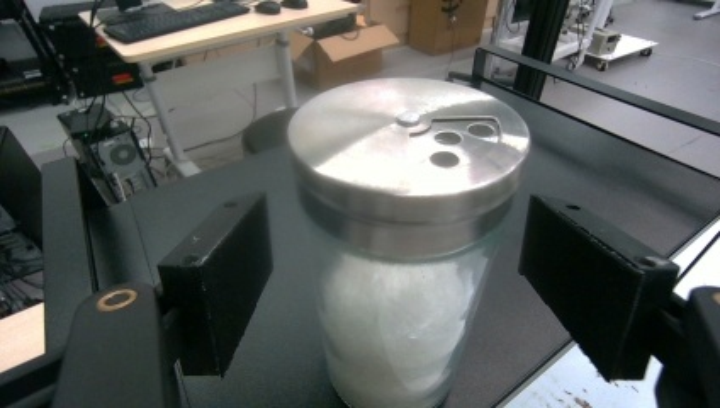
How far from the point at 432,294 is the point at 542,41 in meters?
1.434

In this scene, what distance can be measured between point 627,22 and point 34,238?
4.376 metres

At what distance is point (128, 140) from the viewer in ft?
4.233

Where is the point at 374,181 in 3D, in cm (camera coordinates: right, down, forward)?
(0.2, -0.4, 6.1)

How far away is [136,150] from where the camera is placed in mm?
1328

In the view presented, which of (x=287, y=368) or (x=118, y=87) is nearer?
(x=287, y=368)

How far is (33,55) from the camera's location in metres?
2.205

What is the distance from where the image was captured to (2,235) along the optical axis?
1116mm

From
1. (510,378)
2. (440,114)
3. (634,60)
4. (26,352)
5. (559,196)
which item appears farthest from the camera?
(634,60)

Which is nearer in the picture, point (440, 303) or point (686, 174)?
point (440, 303)

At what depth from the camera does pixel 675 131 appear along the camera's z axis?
1824 millimetres

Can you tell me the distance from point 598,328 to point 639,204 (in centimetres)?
17.3

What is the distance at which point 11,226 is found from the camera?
1.115 m

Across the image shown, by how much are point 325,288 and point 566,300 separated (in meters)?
0.055

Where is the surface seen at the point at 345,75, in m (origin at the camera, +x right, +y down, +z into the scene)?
(-0.090, -0.781, 2.231)

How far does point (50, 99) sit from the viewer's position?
2211 millimetres

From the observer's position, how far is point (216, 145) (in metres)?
1.890

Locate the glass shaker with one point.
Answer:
(408, 237)
